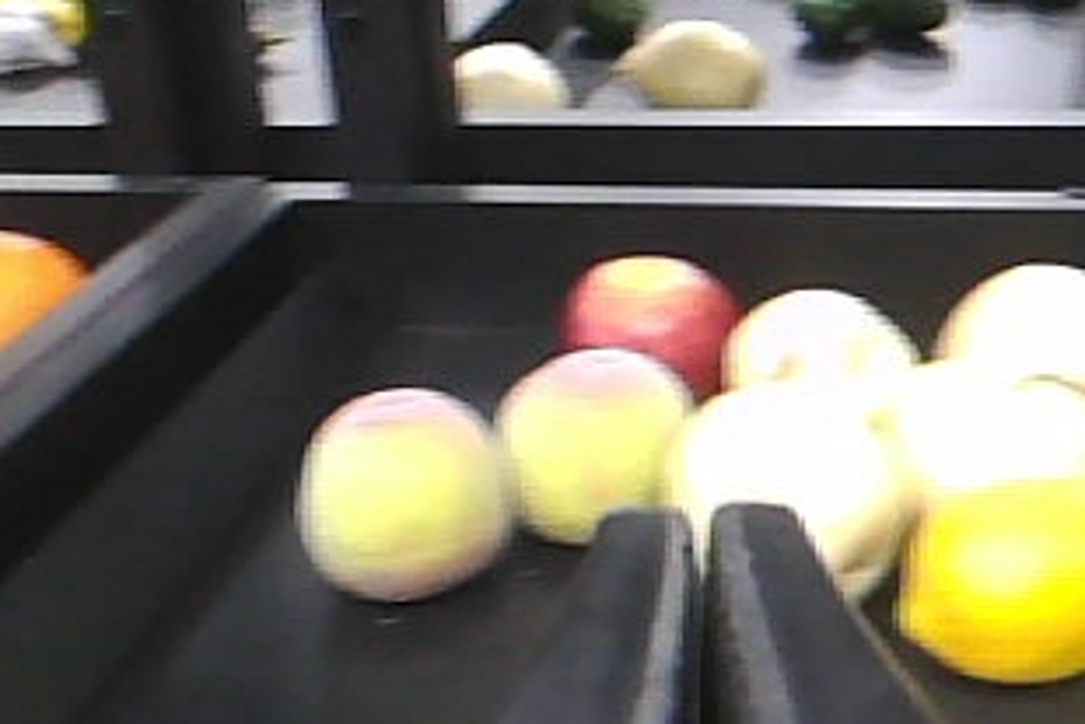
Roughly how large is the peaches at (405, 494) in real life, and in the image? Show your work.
Real size ≈ 7.8 cm
Edge pixels: (299, 494), (512, 494)
Apparent size = 512 - 299 = 213 px
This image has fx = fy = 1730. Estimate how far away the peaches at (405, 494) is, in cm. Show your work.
Depth = focal length * real size / apparent size = 1730 * 7.8 / 213 = 63.4 cm
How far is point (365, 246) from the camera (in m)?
0.875
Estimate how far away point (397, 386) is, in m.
0.828
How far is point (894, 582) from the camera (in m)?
0.633
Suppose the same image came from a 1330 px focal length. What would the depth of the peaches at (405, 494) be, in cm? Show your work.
Depth = focal length * real size / apparent size = 1330 * 7.8 / 213 = 48.7 cm
